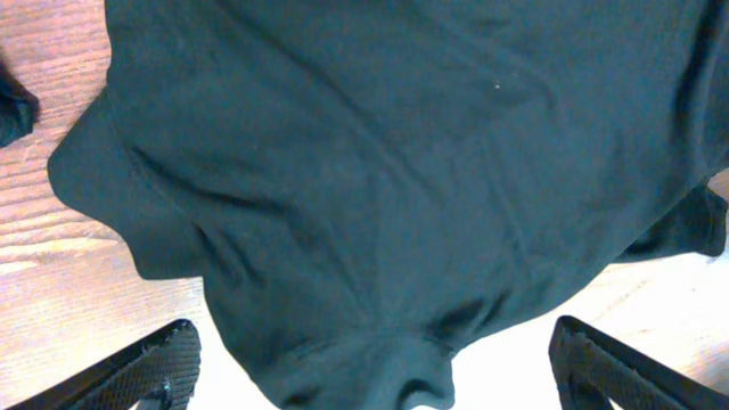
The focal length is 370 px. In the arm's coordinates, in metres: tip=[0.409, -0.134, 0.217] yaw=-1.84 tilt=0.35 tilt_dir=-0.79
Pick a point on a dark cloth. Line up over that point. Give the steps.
Dark cloth: pixel (387, 171)
Going straight down, the gripper lands at: (319, 205)
Offset right in the picture ≈ 0.059 m
Offset up in the picture ≈ 0.029 m
Picture right, in the arm's axes = (cos(yaw), sin(yaw)) = (cos(-1.84), sin(-1.84)) = (-0.266, -0.964)
Picture up, in the arm's axes = (-sin(yaw), cos(yaw)) = (0.964, -0.266)
Move = offset right × picture right + offset up × picture up = 0.059 × (-0.266, -0.964) + 0.029 × (0.964, -0.266) = (0.012, -0.065) m
New position = tip + move = (0.409, -0.134) + (0.012, -0.065) = (0.421, -0.199) m
Distance to move = √(0.012² + (-0.065)²) = 0.066 m
Lined up already (within 0.02 m)? 0.066 ≥ 0.02, so no
